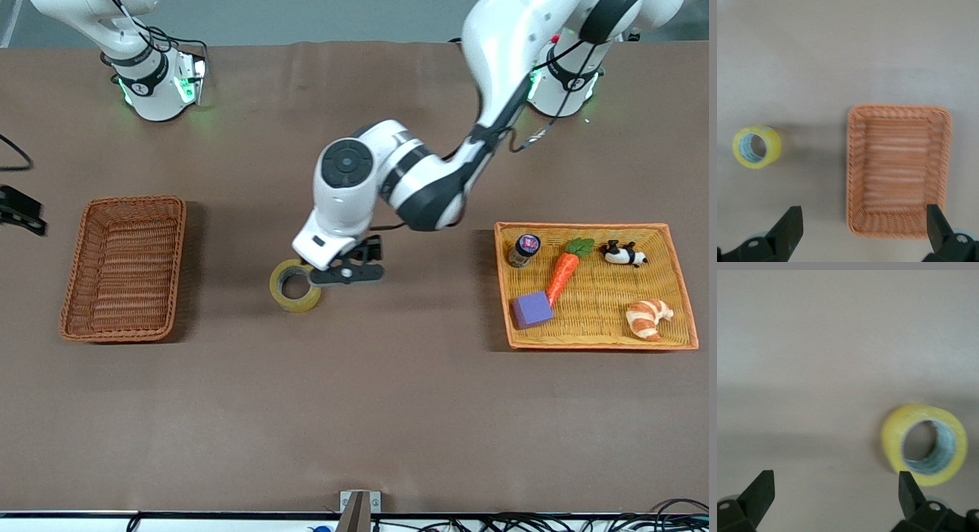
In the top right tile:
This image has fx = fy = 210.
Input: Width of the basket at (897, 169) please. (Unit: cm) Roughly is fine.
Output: 24 cm.
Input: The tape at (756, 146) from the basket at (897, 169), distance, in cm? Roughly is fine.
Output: 40 cm.
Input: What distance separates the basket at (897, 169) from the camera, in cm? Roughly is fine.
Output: 58 cm.
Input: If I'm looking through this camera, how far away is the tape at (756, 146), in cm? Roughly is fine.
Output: 59 cm.
